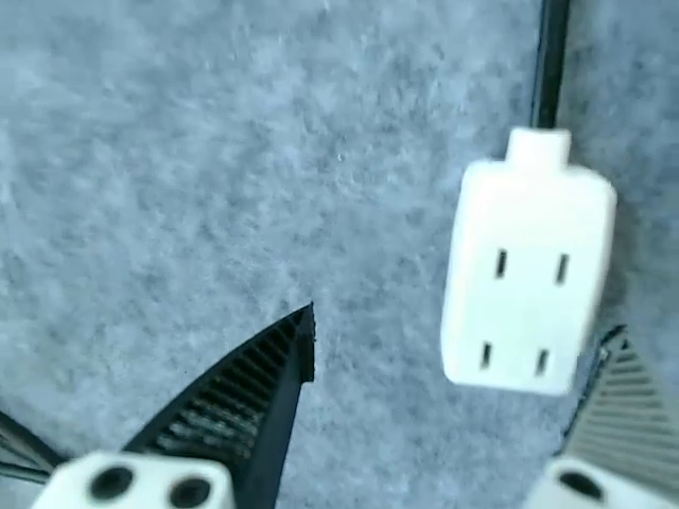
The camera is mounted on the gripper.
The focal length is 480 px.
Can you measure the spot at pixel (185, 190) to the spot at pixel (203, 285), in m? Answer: 0.027 meters
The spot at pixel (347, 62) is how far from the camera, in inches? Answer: 4.2 inches
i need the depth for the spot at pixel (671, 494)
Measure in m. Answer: 0.070 meters
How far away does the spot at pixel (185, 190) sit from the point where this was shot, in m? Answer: 0.124 meters
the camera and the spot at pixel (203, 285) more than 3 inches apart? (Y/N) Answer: Y
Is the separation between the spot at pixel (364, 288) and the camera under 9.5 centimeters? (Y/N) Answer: N
